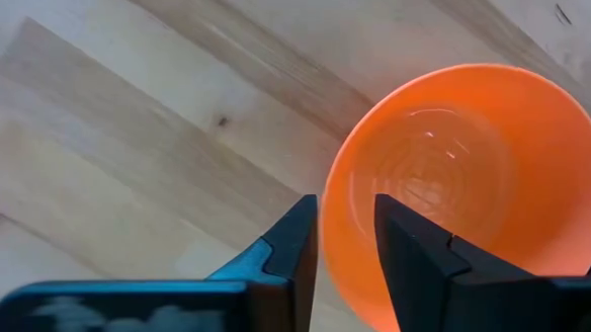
- the small glossy orange plastic bowl at (476, 187) left-right relation to gripper: Right
- fingertips to the small glossy orange plastic bowl at (476, 187) along approach axis: 0.057m
